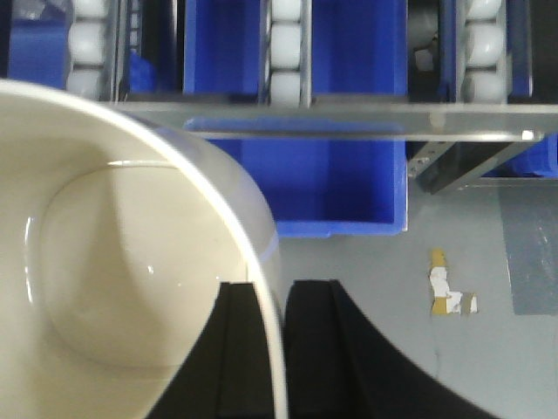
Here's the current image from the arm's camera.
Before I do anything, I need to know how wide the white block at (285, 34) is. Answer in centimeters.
I'd estimate 2.2 centimeters.
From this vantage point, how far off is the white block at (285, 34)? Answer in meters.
About 0.321 meters.
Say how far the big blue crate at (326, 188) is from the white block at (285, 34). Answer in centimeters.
About 51.0 centimeters apart.
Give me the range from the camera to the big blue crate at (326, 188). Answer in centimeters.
I'd estimate 81.2 centimeters.
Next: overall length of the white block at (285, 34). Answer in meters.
Best guess, 0.033 meters.
